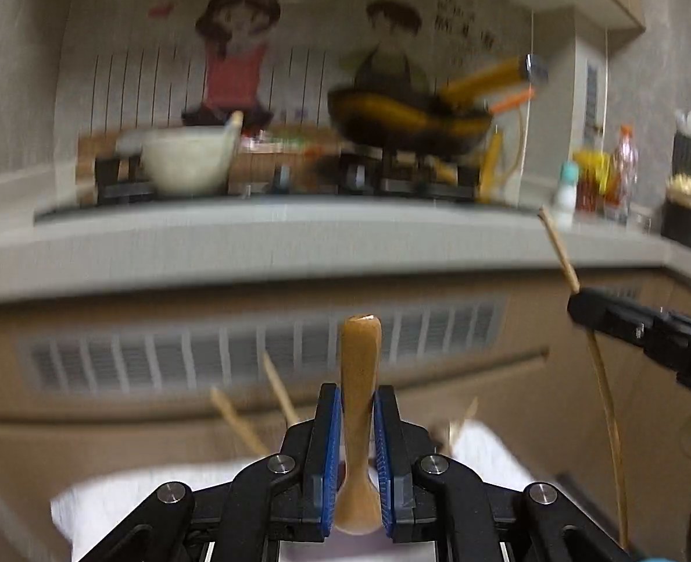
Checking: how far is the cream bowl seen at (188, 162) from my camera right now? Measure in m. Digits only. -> 0.323
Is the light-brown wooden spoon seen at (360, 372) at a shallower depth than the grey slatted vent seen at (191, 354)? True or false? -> True.
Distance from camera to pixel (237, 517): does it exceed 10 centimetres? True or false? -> False.
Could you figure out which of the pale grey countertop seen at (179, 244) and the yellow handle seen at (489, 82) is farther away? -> yellow handle
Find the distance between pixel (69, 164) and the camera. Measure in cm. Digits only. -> 63.6
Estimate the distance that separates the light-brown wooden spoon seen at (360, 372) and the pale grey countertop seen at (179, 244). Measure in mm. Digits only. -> 208
